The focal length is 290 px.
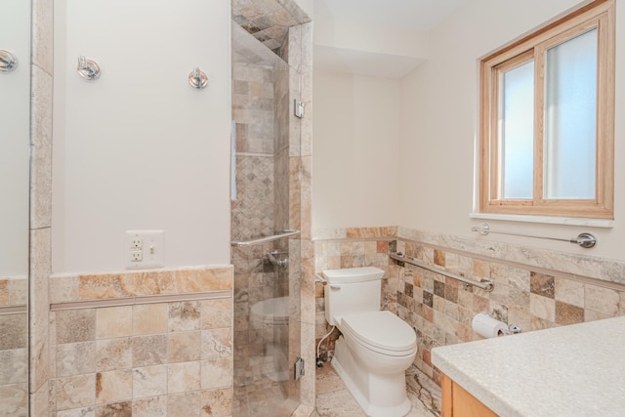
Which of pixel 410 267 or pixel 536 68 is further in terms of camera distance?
pixel 410 267

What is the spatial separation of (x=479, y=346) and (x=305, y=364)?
129 centimetres

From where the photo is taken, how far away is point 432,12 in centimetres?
199

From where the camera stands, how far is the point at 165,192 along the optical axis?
117 centimetres

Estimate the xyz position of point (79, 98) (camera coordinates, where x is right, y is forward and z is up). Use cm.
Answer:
(-85, 108, 40)

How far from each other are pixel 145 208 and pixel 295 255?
0.84 metres

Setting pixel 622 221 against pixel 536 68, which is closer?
pixel 622 221

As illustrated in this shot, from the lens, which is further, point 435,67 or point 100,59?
point 435,67

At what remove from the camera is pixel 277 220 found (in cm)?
160

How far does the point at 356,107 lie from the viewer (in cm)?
244

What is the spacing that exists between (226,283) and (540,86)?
5.94 ft

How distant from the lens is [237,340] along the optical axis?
1.31 meters

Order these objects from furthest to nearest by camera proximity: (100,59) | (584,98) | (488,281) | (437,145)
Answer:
1. (437,145)
2. (488,281)
3. (584,98)
4. (100,59)

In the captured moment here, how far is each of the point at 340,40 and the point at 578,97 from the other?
1410 millimetres

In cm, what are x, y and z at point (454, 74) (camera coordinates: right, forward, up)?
(95, 196, 89)

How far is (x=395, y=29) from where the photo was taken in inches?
84.9

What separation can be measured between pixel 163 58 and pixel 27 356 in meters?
1.15

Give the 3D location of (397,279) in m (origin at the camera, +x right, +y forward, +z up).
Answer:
(0.73, 2.51, -0.61)

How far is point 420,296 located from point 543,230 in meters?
1.05

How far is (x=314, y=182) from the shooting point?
237cm

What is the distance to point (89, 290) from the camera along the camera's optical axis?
108cm

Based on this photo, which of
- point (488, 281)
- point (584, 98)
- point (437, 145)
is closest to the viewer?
point (584, 98)

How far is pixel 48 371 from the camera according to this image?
1045 mm
